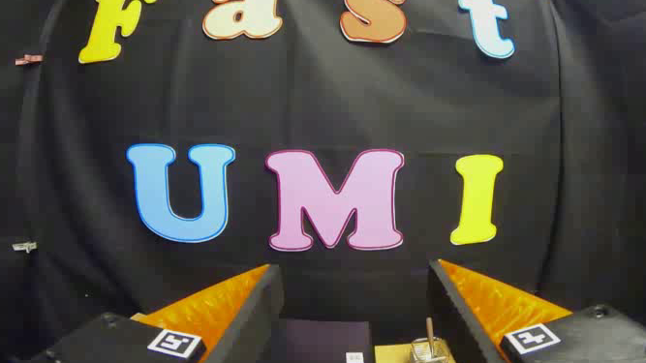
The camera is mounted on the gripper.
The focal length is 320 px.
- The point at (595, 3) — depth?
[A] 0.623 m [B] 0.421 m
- A
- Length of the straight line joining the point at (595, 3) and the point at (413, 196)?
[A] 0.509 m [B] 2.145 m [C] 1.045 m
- C
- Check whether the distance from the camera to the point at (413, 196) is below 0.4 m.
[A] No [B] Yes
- A
